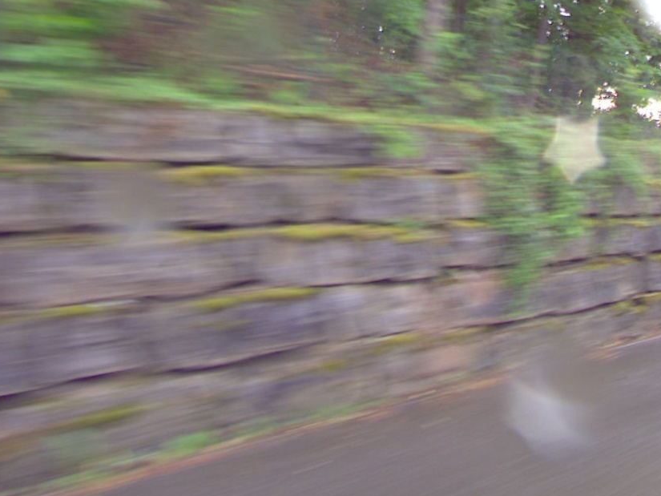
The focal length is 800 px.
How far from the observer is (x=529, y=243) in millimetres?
6227

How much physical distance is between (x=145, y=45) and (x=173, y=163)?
3.29ft

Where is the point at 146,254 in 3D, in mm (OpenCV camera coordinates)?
(-971, 26, 4259)

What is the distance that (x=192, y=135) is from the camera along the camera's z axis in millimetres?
4609

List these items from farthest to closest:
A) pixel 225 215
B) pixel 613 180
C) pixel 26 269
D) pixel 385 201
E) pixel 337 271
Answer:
pixel 613 180
pixel 385 201
pixel 337 271
pixel 225 215
pixel 26 269

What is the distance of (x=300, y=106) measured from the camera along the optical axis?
511 centimetres

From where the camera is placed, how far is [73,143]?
4.15m

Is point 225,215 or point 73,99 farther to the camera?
point 225,215

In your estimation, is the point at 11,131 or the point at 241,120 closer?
the point at 11,131

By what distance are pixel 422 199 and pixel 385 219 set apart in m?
0.39

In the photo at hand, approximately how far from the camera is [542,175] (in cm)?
650

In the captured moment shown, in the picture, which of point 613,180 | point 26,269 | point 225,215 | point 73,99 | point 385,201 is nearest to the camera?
point 26,269

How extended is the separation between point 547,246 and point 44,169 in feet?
13.0

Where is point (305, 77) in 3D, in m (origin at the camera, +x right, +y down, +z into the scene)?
(-0.20, -1.35, 6.43)

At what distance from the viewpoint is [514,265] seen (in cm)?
630

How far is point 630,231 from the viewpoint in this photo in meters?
7.44

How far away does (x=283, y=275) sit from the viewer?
486cm

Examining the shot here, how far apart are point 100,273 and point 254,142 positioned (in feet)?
4.10

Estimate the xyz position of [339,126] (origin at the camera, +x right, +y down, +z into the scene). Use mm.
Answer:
(63, -782, 5260)

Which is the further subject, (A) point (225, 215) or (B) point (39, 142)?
(A) point (225, 215)

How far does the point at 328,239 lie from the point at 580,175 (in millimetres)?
3006

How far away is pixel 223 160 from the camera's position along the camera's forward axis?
480cm

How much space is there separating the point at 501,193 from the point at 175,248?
296 centimetres
